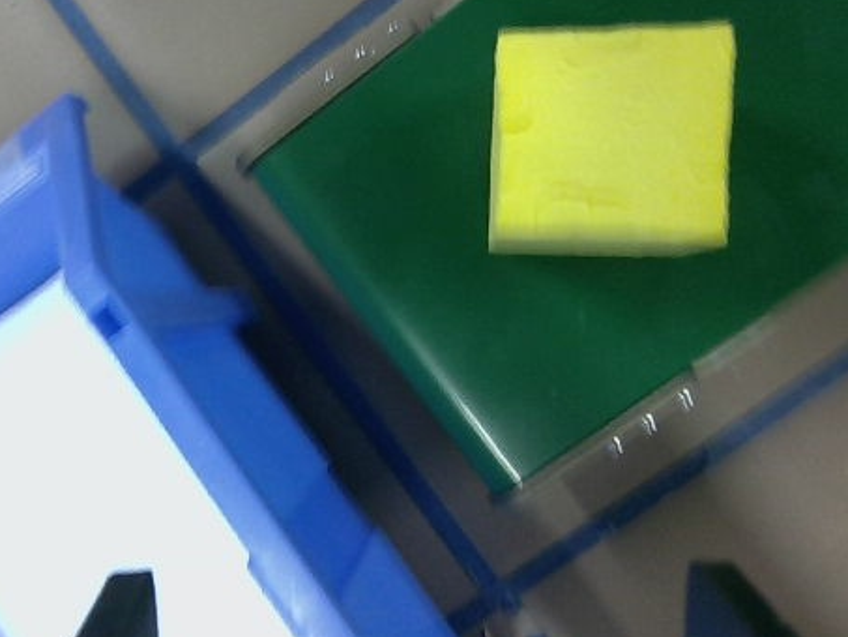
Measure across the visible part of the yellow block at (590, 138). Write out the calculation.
Physical span ~ 6.4 cm
Edge pixels: (493, 138), (729, 138)
Apparent span = 729 - 493 = 236 px
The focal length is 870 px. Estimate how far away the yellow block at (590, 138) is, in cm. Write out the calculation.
Depth = focal length * physical span / apparent span = 870 * 6.4 / 236 = 23.6 cm
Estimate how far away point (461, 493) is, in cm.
36.9
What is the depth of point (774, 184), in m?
0.281
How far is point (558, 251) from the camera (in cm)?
28.5
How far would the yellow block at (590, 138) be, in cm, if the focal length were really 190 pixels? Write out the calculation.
Depth = focal length * physical span / apparent span = 190 * 6.4 / 236 = 5.2 cm
